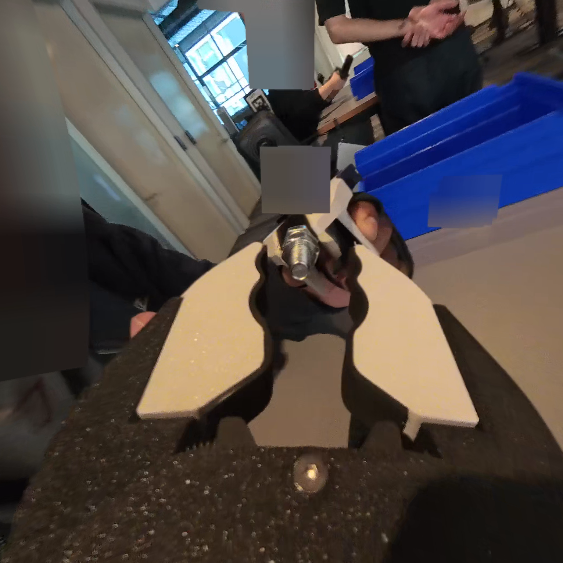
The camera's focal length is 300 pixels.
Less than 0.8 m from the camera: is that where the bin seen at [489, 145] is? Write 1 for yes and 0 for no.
1
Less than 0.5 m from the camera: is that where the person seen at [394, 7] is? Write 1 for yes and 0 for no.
0
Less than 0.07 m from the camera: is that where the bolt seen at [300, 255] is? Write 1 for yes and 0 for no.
0
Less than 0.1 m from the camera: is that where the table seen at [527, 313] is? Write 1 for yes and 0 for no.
0
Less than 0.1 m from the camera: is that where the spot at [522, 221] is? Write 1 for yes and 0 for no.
0
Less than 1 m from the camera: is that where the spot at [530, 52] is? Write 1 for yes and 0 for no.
0
